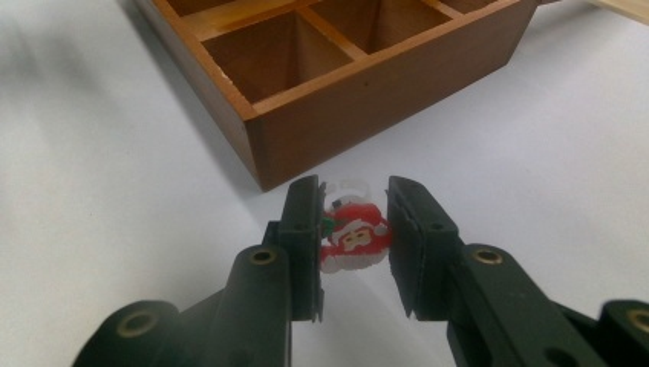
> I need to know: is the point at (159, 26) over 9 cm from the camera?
Yes.
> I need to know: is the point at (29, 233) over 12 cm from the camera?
Yes.
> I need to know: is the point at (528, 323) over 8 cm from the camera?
No.
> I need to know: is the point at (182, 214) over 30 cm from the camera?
No.
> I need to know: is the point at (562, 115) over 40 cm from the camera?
No.
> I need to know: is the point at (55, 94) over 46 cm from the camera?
No.
